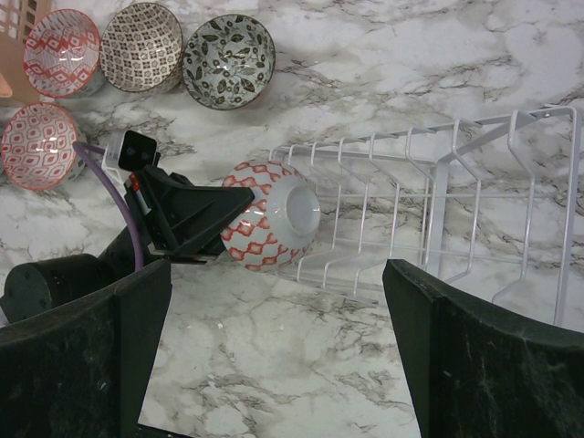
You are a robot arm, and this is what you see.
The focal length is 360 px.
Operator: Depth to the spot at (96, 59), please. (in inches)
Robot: 20.1 inches from the camera.
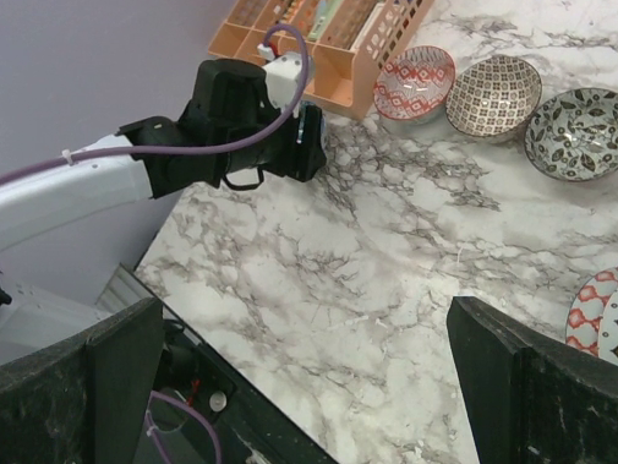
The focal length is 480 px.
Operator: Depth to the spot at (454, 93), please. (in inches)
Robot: 24.6 inches from the camera.
